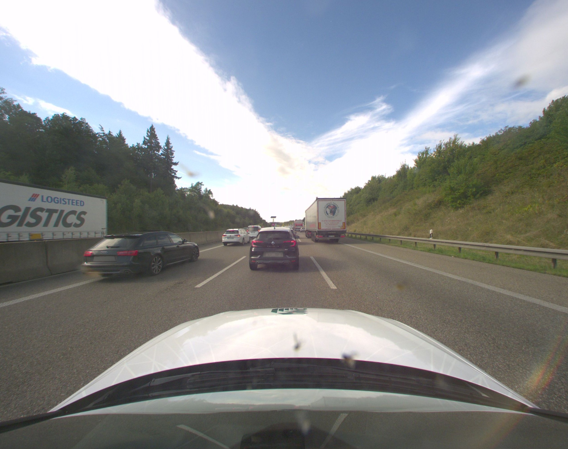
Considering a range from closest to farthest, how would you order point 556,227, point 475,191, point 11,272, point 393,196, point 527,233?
point 11,272 → point 556,227 → point 527,233 → point 475,191 → point 393,196

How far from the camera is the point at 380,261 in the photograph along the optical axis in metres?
9.30

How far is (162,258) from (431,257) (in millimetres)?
11515

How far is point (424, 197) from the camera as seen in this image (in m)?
32.5

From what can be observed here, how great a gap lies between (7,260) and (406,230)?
27.2 meters

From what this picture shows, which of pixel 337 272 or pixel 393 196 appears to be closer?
pixel 337 272

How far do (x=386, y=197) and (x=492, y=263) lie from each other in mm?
39891

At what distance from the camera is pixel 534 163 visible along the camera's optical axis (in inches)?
705

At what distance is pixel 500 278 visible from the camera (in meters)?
6.04

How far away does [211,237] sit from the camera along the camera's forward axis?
22956 millimetres

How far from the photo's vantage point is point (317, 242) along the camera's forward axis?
844 inches

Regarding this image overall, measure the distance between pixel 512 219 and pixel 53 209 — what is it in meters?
28.7

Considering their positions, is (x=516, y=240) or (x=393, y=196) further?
(x=393, y=196)

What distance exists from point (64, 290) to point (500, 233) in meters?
20.0

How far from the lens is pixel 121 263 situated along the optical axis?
641 cm

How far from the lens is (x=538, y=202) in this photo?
43.7 feet

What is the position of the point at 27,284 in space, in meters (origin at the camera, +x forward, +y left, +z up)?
(6.19, 7.21, -1.68)

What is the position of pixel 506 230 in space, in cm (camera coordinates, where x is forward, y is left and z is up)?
(1286, -1326, -36)

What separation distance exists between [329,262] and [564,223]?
12.0 m

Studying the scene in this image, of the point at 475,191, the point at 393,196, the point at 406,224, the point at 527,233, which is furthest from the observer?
the point at 393,196

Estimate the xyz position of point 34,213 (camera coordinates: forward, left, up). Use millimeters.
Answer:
(12710, 14380, 623)

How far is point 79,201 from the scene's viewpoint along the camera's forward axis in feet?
50.8

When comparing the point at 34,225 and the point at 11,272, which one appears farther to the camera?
the point at 34,225
